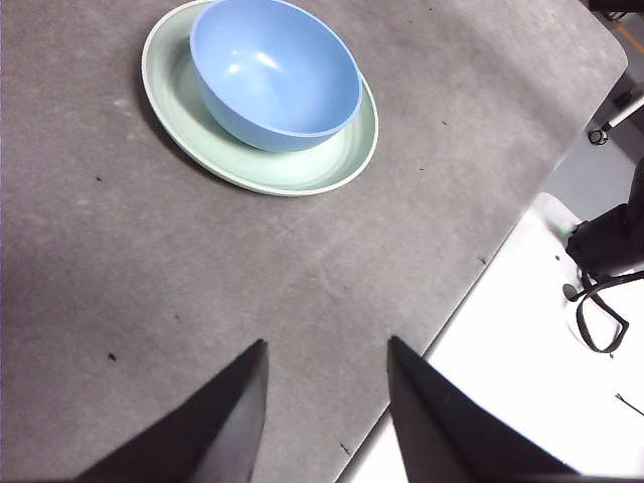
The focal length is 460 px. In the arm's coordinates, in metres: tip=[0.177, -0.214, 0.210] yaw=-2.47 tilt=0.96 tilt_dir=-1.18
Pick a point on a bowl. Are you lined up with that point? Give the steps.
Bowl: at (272, 71)
Spot straight below the gripper: (218, 446)
Error right in the image ~ 0.006 m
Error up in the image ~ 0.307 m
Image right, in the arm's axes = (cos(yaw), sin(yaw)) = (cos(-2.47), sin(-2.47)) = (-0.783, -0.622)
Image up, in the arm's axes = (-sin(yaw), cos(yaw)) = (0.622, -0.783)
Move = error right * image right + error up * image up = 0.006 * (-0.783, -0.622) + 0.307 * (0.622, -0.783) = (0.186, -0.244) m
Goal = tip + move = (0.177, -0.214) + (0.186, -0.244) = (0.363, -0.458) m
Distance to move = sqrt(0.186**2 + (-0.244)**2) = 0.307 m
Lined up (within 0.02 m)? 0.307 >= 0.02, so no
